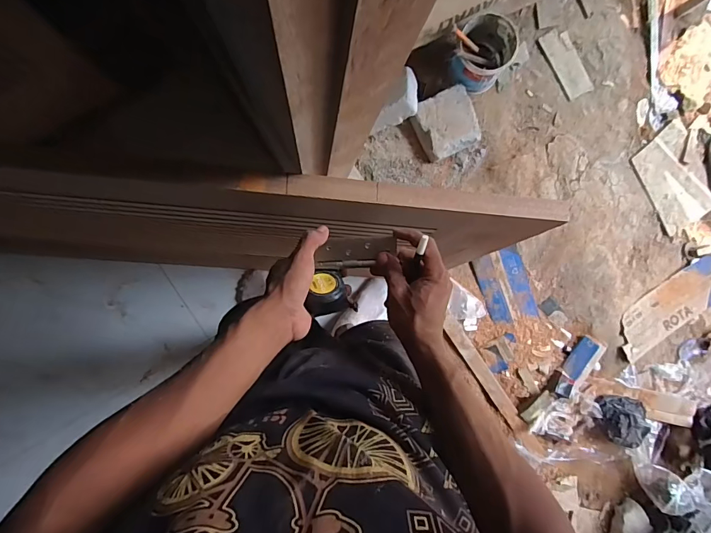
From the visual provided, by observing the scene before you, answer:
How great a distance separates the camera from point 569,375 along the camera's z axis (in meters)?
1.42

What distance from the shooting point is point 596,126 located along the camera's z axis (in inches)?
56.50

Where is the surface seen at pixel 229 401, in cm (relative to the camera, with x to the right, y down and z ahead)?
(-12.3, 13.3, 39.9)

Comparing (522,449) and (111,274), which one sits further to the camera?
(522,449)

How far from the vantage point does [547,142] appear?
54.42 inches

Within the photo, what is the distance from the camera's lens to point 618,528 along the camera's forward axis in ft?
4.71

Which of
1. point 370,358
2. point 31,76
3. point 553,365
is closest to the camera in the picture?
point 370,358

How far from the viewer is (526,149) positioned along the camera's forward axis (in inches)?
54.45

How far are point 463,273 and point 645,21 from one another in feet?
3.73

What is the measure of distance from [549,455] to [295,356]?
1375 mm

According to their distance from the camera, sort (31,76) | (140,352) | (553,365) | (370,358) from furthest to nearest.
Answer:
1. (553,365)
2. (140,352)
3. (31,76)
4. (370,358)

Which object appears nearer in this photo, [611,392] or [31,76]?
[31,76]

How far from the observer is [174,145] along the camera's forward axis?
142.4 centimetres

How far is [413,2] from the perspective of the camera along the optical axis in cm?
21.0

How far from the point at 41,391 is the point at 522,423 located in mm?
1541

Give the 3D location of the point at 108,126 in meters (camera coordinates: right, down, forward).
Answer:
(-0.765, -0.434, 1.285)

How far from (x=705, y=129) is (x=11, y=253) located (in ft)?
7.81

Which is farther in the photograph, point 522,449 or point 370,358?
point 522,449

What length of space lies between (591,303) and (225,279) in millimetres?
1280

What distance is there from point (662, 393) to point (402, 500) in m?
1.64

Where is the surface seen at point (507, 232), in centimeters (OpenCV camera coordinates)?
(27.1, -6.1, 70.7)

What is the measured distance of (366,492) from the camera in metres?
0.27

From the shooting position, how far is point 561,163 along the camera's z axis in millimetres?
1377
